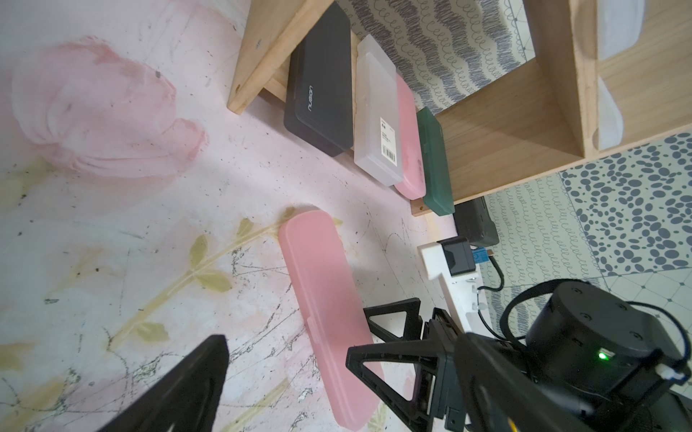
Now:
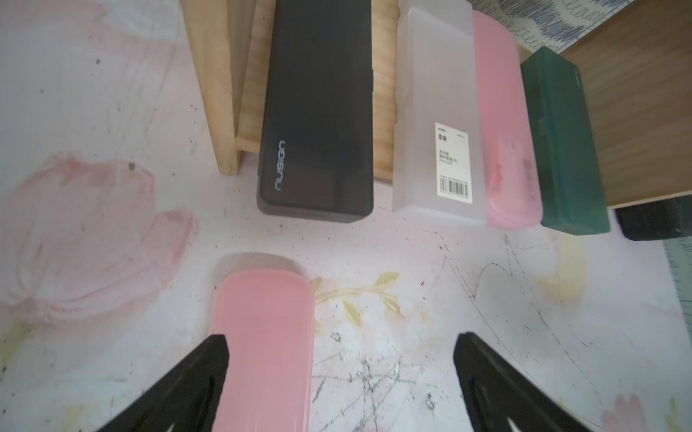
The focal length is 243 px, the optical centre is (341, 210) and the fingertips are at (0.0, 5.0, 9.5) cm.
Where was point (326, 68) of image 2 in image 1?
[331, 61]
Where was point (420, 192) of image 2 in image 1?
[373, 148]
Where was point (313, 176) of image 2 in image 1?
[325, 113]
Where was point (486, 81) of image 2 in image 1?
[401, 110]
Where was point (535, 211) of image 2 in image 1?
[423, 188]
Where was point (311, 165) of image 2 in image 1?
[325, 106]
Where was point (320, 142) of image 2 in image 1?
[329, 97]
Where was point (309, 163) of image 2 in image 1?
[324, 105]
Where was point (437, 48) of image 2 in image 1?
[380, 80]
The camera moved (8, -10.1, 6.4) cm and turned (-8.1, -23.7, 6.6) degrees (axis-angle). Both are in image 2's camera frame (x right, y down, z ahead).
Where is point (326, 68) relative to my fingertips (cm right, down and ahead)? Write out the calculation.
Same point in image 1: (331, 61)
Lens distortion: small
With the camera's turn undone = (331, 61) rotated by (8.1, 23.7, -6.6) degrees = (417, -6)
Shift in x = 417 - 326 = 91 px
Pixels from centre = 417 - 341 = 76 px
Depth = (focal length × move right - pixels from centre × move ahead) / shift = (243 × 8 - 76 × 6.4) / 91 = (1944 - 486.4) / 91 = 1457.6 / 91 = 16.0 cm
Right of the camera ≈ -1.0 cm
Down from the camera ≈ -8.8 cm
Offset = (right, down, depth) - fingertips = (-1.0, -8.8, 16.0) - (0.0, 5.0, 9.5) = (-1.0, -13.8, 6.5) cm
Between the fingers? no
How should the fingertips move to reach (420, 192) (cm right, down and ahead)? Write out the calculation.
Same point in image 1: (373, 148)
Lens distortion: small
With the camera's turn undone = (373, 148) rotated by (8.1, 23.7, -6.6) degrees = (481, 86)
Shift in y = 86 - 192 = -106 px
Pixels from centre = 86 - 210 = -124 px
Depth = (focal length × move down - pixels from centre × move ahead) / shift = (243 × (-10.1) - (-124) × 6.4) / (-106) = (-2454.3 - (-793.6)) / (-106) = -1660.7 / (-106) = 15.7 cm
Right of the camera = (x - centre x) × depth / focal length = (420 - 341) × 15.7 / 243 = 5.1 cm
Down from the camera = (y - centre y) × depth / focal length = (192 - 210) × 15.7 / 243 = -1.2 cm
Offset = (right, down, depth) - fingertips = (5.1, -1.2, 15.7) - (0.0, 5.0, 9.5) = (5.1, -6.2, 6.2) cm
Between the fingers? no
